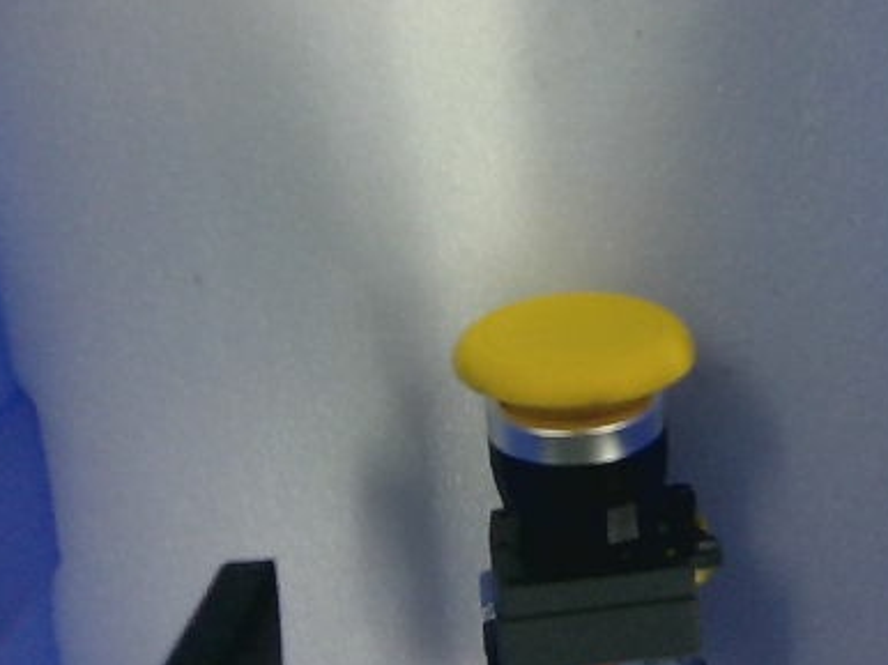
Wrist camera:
How far should I advance the hand so its fingertips are level with the yellow button at (x=569, y=355)? 13 millimetres
State the lateral offset of the yellow button at (x=569, y=355) with respect to the gripper tips. Left by 4 millimetres
Give the up/down error between the gripper's forward axis and the yellow button at (x=569, y=355), measured in the wrist camera view. Up by 31 millimetres
